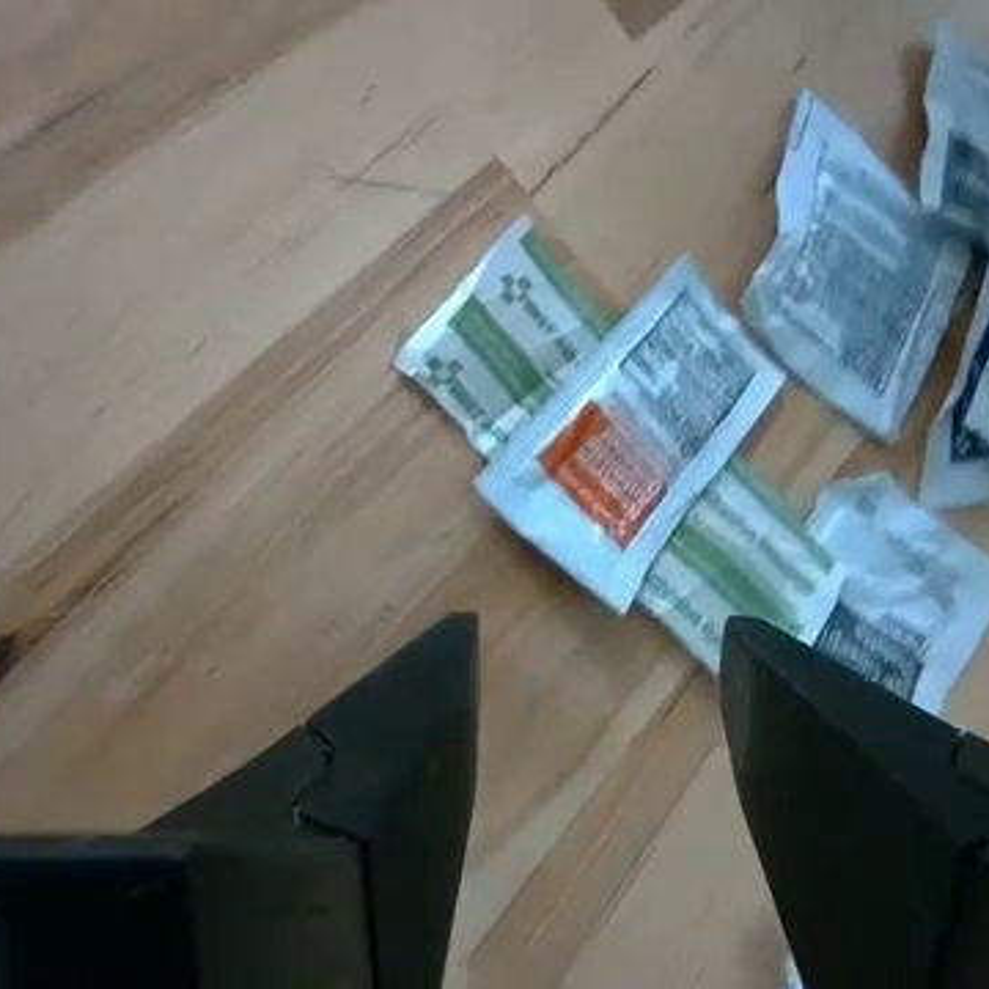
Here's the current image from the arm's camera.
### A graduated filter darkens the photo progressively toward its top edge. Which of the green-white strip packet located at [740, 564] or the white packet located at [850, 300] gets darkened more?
The white packet

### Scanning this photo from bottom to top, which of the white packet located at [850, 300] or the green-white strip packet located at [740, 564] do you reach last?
The white packet

